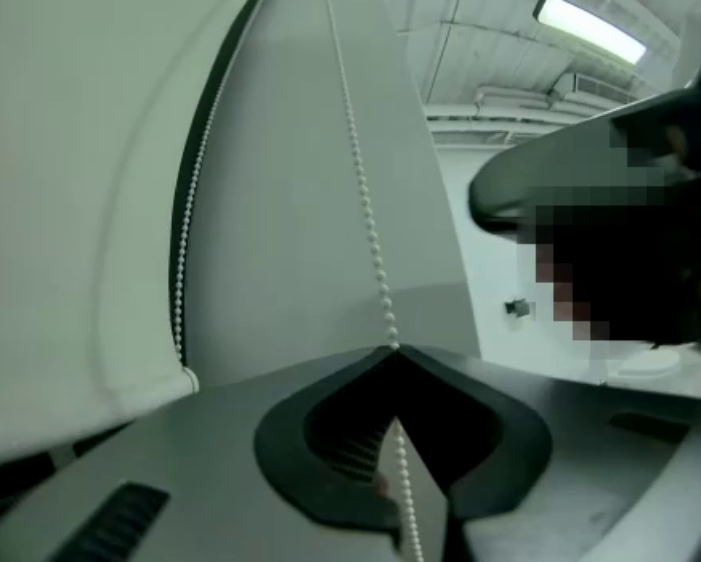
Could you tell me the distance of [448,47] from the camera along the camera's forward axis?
1.107 metres

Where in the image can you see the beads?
(361, 177)

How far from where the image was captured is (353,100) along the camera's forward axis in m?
0.213

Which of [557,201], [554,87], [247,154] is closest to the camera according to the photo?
[557,201]

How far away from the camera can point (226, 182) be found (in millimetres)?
212

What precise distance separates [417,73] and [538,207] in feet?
6.685

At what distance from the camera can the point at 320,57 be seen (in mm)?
225

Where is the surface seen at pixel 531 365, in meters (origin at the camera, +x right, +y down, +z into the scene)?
(1.421, 0.759, 1.641)

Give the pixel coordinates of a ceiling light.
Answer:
(586, 28)

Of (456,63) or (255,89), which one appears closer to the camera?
(255,89)

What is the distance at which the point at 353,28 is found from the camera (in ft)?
0.763

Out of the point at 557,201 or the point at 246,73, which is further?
the point at 246,73

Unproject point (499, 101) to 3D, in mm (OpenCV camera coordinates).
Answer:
(1200, -1448, 1391)

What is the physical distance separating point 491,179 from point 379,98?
8.01 inches

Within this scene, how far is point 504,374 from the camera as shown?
74 mm

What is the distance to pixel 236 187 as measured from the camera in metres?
0.211

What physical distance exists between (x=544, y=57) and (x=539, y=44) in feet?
0.520

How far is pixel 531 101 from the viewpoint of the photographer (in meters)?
1.350

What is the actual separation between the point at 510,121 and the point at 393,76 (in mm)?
2096
